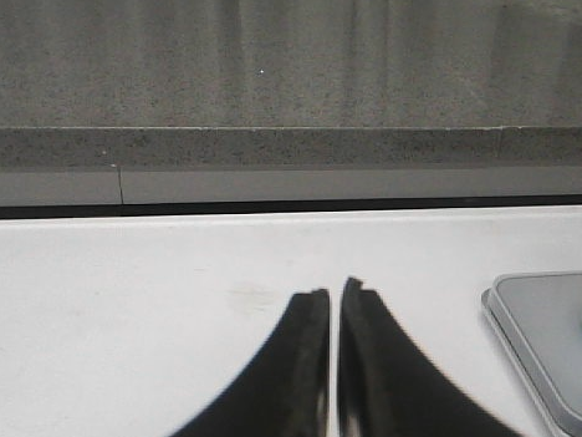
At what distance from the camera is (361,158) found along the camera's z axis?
0.592 m

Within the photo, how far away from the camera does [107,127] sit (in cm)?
55.9

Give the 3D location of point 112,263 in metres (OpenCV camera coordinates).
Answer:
(-0.155, 0.038, 0.548)

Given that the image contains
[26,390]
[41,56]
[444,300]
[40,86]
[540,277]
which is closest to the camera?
[26,390]

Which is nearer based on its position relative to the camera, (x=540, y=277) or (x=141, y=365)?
(x=141, y=365)

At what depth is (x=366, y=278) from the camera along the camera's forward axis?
0.536 meters

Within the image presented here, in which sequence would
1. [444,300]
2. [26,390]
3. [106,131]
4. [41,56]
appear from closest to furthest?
[26,390] → [444,300] → [106,131] → [41,56]

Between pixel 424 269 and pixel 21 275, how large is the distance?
0.344 meters

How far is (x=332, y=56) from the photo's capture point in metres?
0.751

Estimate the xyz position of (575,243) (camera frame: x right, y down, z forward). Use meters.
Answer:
(0.279, 0.025, 0.587)

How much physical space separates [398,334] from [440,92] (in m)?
0.601

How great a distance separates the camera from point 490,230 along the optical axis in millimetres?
602

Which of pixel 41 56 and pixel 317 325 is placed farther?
pixel 41 56

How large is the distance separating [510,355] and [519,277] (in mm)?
72

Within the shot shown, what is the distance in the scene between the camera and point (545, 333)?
1.397 ft

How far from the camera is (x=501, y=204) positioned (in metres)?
0.650

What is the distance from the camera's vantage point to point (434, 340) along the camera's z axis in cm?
47.3

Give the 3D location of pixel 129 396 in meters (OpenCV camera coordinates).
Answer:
(-0.107, 0.119, 0.428)

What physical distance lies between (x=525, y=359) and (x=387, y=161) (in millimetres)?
244

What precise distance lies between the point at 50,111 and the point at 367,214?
318 mm

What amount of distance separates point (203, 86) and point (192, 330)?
283 millimetres

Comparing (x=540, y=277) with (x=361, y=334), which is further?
(x=540, y=277)

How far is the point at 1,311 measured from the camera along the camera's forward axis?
1.623ft
